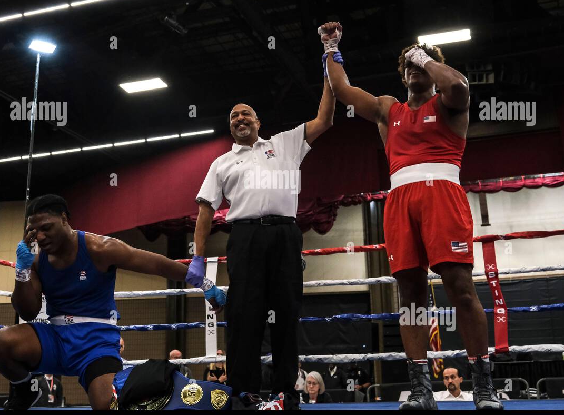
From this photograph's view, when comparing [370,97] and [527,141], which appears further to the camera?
[527,141]

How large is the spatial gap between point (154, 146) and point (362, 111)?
618 centimetres

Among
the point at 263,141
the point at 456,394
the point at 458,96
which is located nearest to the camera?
the point at 458,96

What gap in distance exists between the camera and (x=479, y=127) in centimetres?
694

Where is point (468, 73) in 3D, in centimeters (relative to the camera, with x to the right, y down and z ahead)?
(202, -145, 631)

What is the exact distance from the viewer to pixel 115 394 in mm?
2215

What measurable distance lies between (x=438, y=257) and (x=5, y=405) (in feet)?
7.02

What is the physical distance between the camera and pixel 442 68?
212 centimetres

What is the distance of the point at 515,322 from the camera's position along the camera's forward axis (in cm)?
865

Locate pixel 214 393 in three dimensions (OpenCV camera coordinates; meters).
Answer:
(-0.24, 0.65, 2.04)

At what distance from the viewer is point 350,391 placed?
552 cm

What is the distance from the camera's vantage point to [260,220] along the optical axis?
2.47 m

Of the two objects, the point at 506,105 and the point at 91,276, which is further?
the point at 506,105

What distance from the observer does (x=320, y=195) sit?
6.89 m

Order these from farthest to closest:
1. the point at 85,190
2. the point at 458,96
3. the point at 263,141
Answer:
the point at 85,190 → the point at 263,141 → the point at 458,96

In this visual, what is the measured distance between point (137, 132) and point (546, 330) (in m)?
6.53

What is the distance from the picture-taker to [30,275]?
243cm

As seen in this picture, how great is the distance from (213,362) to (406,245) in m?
1.95

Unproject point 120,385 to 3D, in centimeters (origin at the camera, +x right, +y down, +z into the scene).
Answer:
(-62, 68, 222)

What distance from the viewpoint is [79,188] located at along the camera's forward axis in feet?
30.4

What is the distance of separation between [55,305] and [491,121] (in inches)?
230

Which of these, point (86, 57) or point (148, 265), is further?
point (86, 57)

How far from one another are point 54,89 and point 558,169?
6319 mm
